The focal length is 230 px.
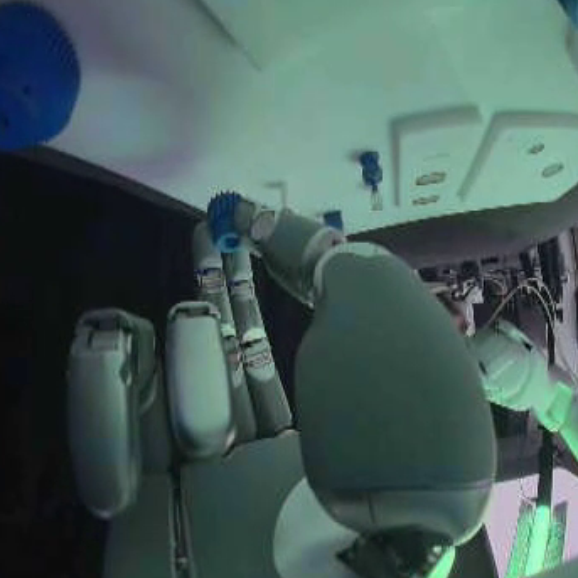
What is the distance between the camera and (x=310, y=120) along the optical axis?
0.113 meters

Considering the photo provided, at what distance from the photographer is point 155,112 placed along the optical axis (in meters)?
0.091

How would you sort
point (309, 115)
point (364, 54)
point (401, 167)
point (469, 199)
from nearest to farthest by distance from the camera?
point (364, 54), point (309, 115), point (401, 167), point (469, 199)

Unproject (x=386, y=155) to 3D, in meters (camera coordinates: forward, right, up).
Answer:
(0.141, 0.068, 0.075)

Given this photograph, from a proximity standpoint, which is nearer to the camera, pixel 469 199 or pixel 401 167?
pixel 401 167

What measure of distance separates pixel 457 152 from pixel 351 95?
0.087 meters

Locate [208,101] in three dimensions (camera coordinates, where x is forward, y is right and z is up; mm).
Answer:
(94, -39, 73)

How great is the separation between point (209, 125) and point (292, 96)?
4.6cm

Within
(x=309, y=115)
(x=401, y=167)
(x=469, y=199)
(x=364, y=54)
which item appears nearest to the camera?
(x=364, y=54)

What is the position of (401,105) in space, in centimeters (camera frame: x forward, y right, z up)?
(9.8, 5.9, 7.9)

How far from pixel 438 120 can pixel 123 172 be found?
7.85 inches

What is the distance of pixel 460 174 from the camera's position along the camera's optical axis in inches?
5.72

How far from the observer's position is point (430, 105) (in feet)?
0.310

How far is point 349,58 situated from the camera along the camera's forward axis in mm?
76

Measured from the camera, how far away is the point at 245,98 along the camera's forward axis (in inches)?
3.77

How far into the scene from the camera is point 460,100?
0.086 meters

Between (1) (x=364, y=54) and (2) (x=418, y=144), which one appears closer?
(1) (x=364, y=54)

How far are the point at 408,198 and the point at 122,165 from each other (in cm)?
22.7

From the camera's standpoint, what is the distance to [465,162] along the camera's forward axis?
13.0 cm

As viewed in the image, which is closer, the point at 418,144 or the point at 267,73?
the point at 267,73

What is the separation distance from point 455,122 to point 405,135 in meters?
0.032

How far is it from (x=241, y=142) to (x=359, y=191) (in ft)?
0.365

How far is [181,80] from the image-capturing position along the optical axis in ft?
0.259
